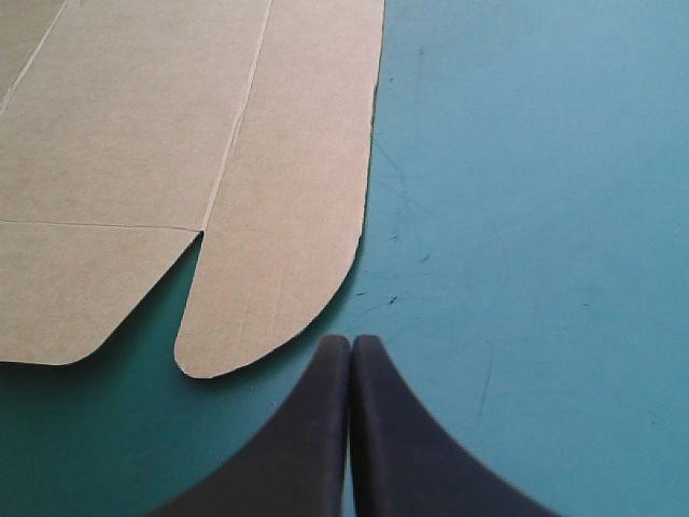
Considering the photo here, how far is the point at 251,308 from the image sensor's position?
30.1 centimetres

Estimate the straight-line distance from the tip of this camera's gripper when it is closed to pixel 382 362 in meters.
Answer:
0.02

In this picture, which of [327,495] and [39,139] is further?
[39,139]

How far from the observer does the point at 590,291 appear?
29.0 centimetres

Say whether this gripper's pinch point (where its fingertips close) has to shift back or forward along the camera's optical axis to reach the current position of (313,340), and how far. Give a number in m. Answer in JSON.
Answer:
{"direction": "forward", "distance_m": 0.166}

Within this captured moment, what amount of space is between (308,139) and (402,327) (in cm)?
15.3

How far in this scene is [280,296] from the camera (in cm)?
30.4

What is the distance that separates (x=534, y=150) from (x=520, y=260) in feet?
0.28

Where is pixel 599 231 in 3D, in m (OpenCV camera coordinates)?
(0.148, -0.001, 0.310)

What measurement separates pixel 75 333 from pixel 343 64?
0.863 feet

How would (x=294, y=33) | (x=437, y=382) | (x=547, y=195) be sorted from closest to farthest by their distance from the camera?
1. (x=437, y=382)
2. (x=547, y=195)
3. (x=294, y=33)

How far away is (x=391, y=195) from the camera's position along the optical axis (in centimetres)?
33.8

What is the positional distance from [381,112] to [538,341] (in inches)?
7.47

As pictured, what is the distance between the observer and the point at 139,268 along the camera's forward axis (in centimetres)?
32.1

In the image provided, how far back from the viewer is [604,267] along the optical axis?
29.7cm

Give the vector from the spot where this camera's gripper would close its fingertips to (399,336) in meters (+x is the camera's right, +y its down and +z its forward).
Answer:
(0.029, 0.023, 0.163)

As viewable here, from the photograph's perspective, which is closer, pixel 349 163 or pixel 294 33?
pixel 349 163

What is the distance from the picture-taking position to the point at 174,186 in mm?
357

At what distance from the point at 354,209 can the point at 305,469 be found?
10.53 inches

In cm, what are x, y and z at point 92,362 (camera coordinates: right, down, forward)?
(-13.7, 7.1, 29.3)

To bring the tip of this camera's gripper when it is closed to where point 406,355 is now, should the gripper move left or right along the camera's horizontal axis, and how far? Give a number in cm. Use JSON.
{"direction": "right", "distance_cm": 3.2}

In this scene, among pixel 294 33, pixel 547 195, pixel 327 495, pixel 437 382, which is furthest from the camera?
pixel 294 33

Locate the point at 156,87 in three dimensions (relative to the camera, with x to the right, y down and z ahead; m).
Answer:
(-0.144, -0.113, 0.414)

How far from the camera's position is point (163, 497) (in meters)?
0.25

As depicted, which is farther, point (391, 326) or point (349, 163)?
point (349, 163)

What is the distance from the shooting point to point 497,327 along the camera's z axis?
28.3cm

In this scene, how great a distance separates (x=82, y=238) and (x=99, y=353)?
82 millimetres
